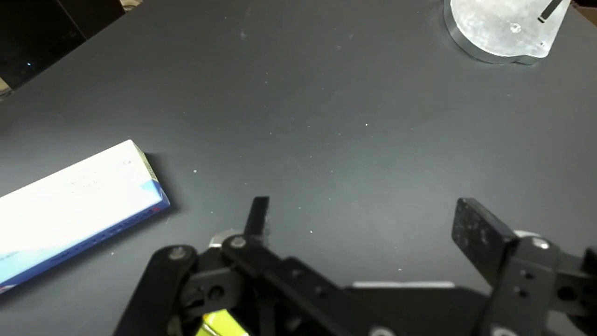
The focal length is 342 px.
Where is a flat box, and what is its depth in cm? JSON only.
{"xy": [79, 209], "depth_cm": 32.6}
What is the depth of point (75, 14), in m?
0.516
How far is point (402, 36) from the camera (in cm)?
49.0
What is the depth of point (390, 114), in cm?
45.5
